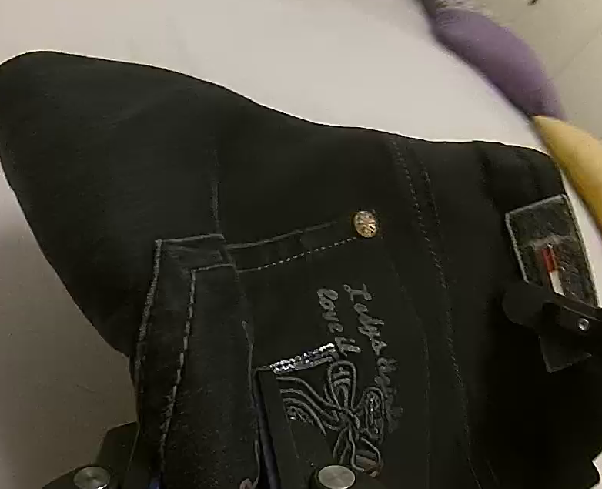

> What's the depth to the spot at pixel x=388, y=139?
19.1 centimeters
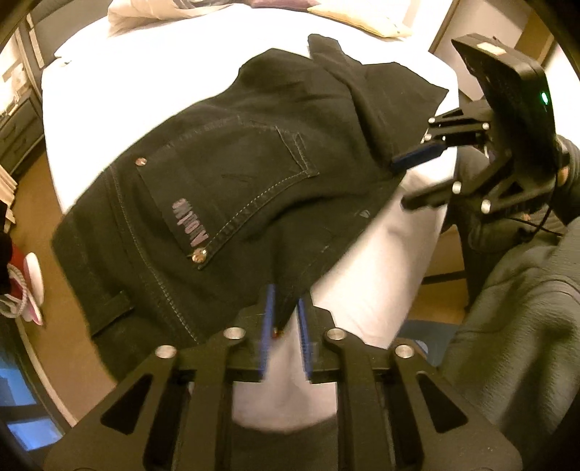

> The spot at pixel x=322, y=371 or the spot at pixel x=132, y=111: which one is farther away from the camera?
The spot at pixel x=132, y=111
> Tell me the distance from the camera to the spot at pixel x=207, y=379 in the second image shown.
5.2 centimeters
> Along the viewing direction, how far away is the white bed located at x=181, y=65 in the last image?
33.9 centimeters
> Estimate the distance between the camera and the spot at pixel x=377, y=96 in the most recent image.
25.0 centimeters
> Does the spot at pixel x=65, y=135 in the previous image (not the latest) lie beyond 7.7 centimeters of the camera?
Yes
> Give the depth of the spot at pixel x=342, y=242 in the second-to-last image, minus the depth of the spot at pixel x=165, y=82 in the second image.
-15.0 centimeters
